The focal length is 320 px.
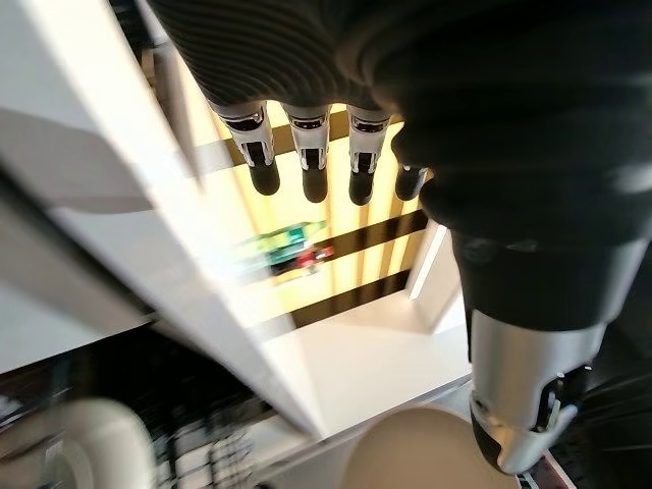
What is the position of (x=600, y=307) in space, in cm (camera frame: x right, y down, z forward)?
(5.9, 1.0, 7.1)

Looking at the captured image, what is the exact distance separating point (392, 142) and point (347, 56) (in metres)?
0.020

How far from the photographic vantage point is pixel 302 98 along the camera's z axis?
0.293 ft

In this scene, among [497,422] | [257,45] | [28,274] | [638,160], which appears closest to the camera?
[638,160]

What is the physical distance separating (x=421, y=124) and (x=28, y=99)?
0.137 metres

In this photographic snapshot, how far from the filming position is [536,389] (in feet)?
0.315

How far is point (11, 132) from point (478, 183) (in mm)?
160

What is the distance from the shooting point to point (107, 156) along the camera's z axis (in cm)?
13.9

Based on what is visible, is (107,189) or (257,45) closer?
(257,45)

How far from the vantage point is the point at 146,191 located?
0.162 m

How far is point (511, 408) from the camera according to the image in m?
0.106

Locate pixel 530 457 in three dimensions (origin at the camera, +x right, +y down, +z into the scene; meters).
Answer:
(0.076, 0.075, 0.123)

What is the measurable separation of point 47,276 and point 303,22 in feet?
0.666

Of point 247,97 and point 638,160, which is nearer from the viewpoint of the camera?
point 638,160

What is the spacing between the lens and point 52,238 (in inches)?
6.37

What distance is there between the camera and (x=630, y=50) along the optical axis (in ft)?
0.144

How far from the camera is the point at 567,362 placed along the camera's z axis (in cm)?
8.6

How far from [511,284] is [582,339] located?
0.025 meters

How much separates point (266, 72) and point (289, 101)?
1.2 cm

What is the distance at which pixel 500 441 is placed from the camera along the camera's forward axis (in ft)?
0.401

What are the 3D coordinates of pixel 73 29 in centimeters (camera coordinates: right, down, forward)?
(-10.4, -9.4, 12.7)

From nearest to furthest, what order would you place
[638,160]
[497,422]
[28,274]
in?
[638,160] < [497,422] < [28,274]
